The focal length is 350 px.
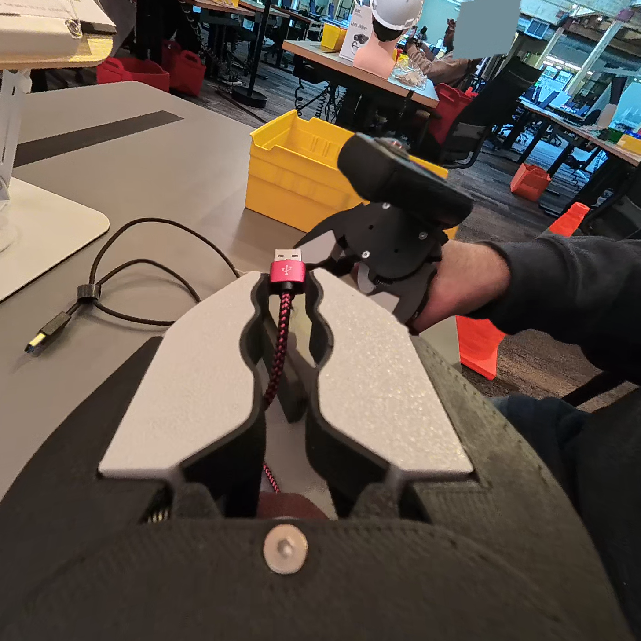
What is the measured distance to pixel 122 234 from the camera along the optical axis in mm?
367

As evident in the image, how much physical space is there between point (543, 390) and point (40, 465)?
6.246 ft

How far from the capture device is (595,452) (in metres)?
0.31

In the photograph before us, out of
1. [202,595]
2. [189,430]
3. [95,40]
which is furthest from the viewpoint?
[95,40]

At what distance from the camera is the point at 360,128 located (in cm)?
194.8

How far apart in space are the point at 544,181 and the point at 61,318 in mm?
4896

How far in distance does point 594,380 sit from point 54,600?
934 millimetres

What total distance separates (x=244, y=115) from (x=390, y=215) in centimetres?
349.5

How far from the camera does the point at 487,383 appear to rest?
5.121ft

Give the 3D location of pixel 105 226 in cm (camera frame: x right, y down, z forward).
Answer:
(-23.7, -10.5, 36.0)

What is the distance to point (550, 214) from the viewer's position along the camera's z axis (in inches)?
157.65

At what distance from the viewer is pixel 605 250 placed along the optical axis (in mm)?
315

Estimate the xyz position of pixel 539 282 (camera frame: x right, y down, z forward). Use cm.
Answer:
(17.3, -3.3, 30.3)

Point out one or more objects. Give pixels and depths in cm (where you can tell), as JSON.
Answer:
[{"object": "black cable", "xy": [142, 262]}, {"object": "pink plug", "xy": [287, 270], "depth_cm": 13.8}, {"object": "yellow bin", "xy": [295, 169], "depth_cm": 44.1}, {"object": "gray tabletop", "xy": [139, 164], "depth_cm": 48.8}, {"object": "pink braided cable", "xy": [279, 342]}]

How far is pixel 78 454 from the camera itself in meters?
0.06

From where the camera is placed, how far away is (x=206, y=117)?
0.72m

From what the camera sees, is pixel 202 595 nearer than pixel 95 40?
Yes
